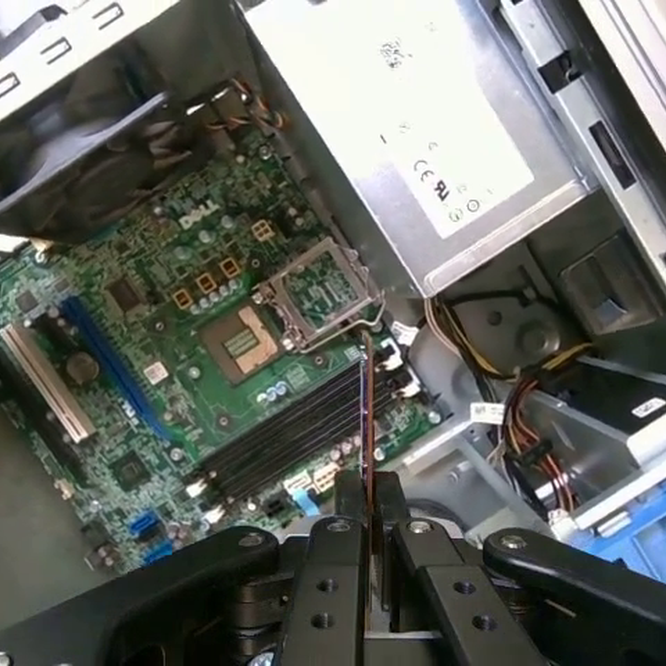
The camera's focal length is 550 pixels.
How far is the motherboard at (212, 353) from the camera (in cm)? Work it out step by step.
Physical size ≈ 24.6 cm
Endpoints: (43, 462), (356, 261)
Size in pixels = √((356 - 43)² + (462 - 261)²) = 372 px
Distance from the camera = focal length · physical size / size in pixels = 550 · 24.6 / 372 = 36.4 cm
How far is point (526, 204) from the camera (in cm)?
21.2
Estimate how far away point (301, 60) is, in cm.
20.6
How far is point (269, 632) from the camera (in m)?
0.106
